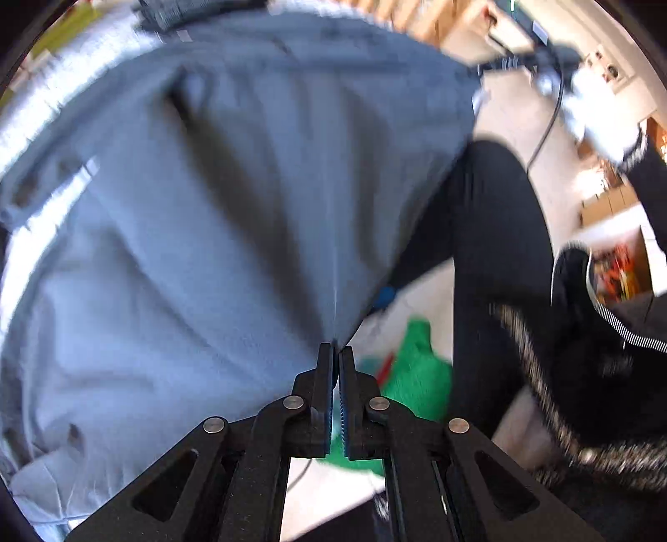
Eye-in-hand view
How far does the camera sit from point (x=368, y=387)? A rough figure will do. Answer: Point (x=368, y=387) sits about 8 centimeters away.
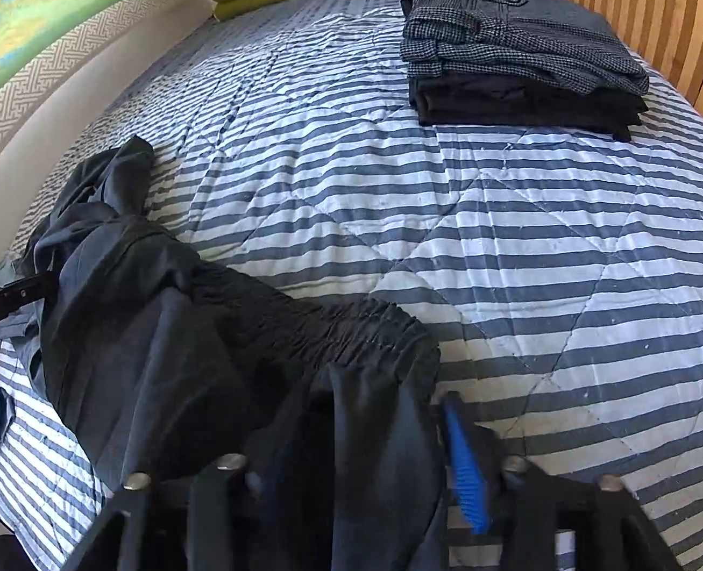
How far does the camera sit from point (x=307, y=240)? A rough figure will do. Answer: Point (x=307, y=240) sits about 19 centimeters away.
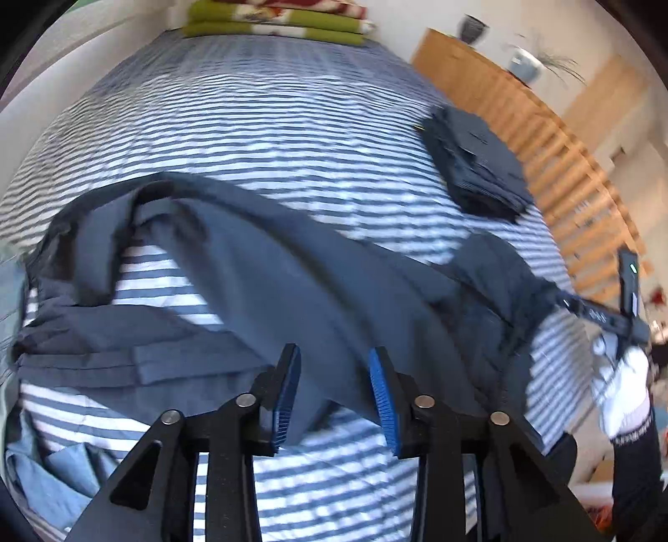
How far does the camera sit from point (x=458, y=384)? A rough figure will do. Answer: Point (x=458, y=384) sits about 20 centimeters away.
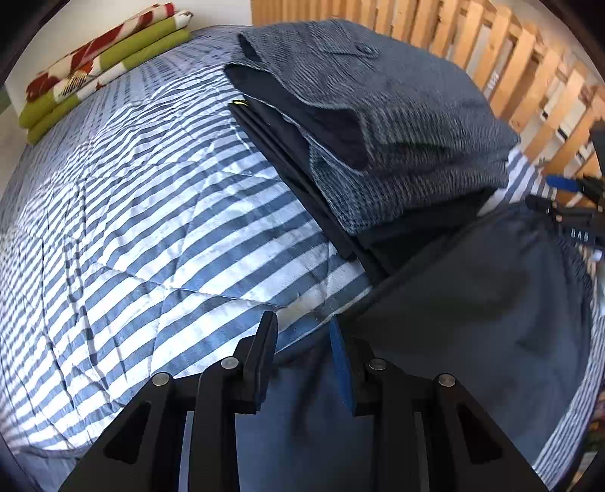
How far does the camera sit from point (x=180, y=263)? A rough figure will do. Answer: Point (x=180, y=263) sits about 14 centimeters away.
